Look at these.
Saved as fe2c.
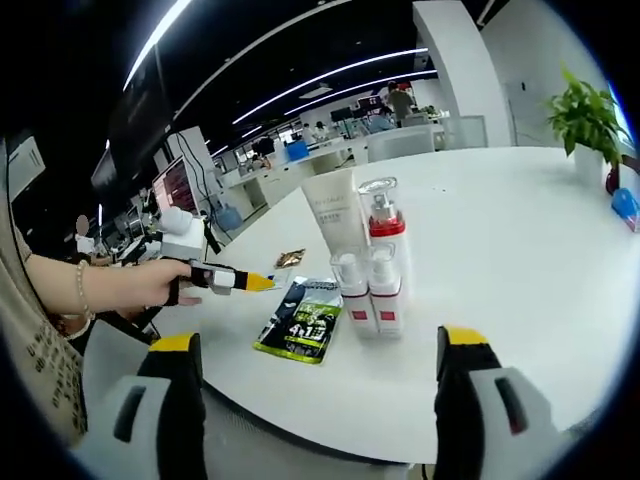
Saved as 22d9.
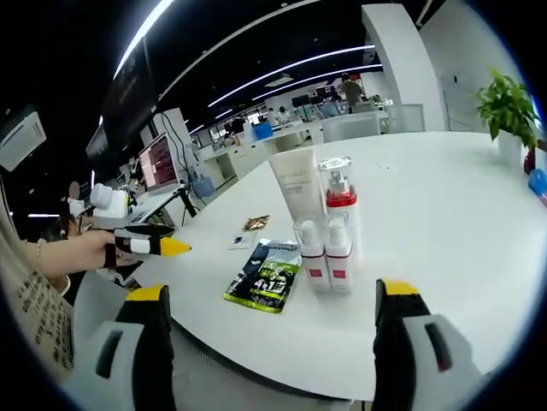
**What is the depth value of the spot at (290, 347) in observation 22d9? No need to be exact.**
Close to 17 cm.

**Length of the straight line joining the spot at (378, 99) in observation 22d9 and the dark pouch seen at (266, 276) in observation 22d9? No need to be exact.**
Roughly 497 cm.

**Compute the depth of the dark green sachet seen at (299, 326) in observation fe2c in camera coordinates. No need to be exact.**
About 28 cm from the camera.

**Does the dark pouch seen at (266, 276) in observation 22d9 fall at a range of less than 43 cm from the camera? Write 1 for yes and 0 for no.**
1

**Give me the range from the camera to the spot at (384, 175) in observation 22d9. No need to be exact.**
46 cm or so.

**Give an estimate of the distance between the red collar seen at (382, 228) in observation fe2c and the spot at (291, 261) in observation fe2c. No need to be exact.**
Estimated: 29 cm.

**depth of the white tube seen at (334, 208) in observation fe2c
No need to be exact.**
The camera is 21 cm from the white tube seen at (334, 208) in observation fe2c.

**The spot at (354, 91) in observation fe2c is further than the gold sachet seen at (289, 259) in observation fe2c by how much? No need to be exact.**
Around 405 cm, I think.

